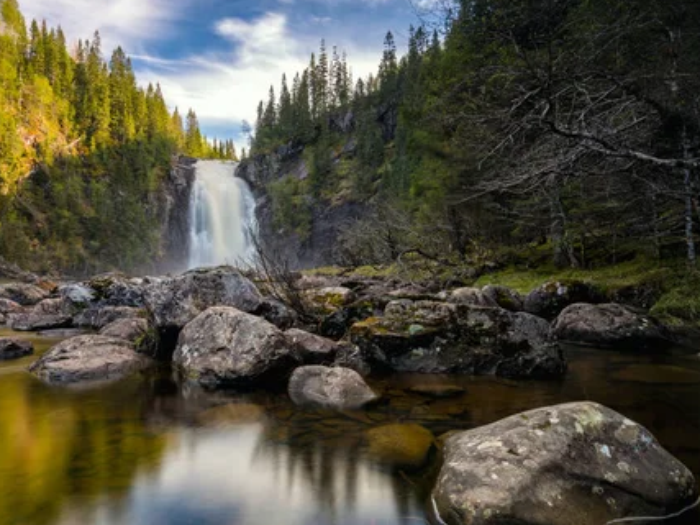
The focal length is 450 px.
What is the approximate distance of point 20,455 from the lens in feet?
13.1

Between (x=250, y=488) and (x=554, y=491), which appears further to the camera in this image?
(x=250, y=488)

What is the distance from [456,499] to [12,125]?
66692 millimetres

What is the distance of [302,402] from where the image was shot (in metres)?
5.65

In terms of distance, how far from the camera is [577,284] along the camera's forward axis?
11.3m

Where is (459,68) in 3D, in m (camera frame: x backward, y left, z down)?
(-17.16, -4.07, -7.29)

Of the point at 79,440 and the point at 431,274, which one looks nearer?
the point at 79,440

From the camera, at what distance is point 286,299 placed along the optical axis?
10110 mm

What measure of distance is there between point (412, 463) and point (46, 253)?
187 feet

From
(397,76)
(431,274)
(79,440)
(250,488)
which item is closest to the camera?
(250,488)

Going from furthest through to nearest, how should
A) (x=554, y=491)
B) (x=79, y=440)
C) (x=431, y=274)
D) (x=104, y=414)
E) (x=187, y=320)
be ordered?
(x=431, y=274) → (x=187, y=320) → (x=104, y=414) → (x=79, y=440) → (x=554, y=491)

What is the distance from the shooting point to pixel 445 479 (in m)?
3.04

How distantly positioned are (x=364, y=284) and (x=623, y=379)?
9.74 m

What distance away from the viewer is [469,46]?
44.5 feet

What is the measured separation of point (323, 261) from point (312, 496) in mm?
53248

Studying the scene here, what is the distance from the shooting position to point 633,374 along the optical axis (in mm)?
6777

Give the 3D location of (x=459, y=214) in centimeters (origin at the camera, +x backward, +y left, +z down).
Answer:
(-1710, -405, -181)

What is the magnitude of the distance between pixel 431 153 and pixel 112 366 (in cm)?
1639

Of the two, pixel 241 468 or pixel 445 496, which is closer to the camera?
pixel 445 496

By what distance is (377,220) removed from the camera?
2042cm

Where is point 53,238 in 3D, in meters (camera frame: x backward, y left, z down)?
(-51.47, 35.36, -2.83)

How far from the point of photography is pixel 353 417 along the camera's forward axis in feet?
16.6

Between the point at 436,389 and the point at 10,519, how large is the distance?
4663 millimetres
